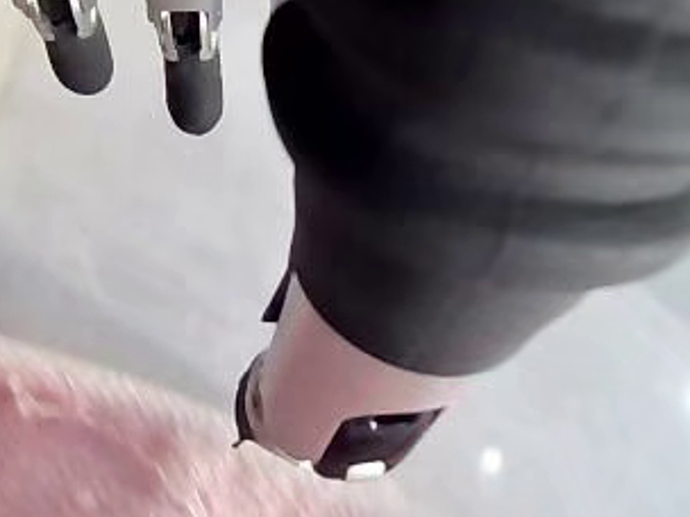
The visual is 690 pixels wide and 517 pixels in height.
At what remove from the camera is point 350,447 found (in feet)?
0.35

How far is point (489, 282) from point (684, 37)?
1.13 inches

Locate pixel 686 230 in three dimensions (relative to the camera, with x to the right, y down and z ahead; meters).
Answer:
(0.032, -0.003, 0.069)

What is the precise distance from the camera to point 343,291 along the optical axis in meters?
0.08

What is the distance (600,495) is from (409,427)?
163 mm

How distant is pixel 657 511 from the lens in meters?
0.24

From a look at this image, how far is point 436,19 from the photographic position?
54 millimetres

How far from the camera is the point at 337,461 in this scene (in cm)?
10.9

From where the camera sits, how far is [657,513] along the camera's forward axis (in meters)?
0.24

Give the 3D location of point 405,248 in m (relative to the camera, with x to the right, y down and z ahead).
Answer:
(0.006, -0.001, 0.071)

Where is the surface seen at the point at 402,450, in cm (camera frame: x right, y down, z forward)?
(0.8, 3.0, 11.0)

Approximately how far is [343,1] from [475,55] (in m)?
0.01

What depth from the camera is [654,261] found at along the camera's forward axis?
0.229ft

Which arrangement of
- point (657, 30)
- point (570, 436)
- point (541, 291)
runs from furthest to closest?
point (570, 436) → point (541, 291) → point (657, 30)

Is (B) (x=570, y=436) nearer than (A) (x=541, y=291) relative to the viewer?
No

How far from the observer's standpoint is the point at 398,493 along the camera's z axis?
218 mm

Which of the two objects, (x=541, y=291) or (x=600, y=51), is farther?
(x=541, y=291)

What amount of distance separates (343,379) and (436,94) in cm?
4.6

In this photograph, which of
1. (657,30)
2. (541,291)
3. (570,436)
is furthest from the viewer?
(570,436)

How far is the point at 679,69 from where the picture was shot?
2.19 inches

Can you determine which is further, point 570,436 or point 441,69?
point 570,436

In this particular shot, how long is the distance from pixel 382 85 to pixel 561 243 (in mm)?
23
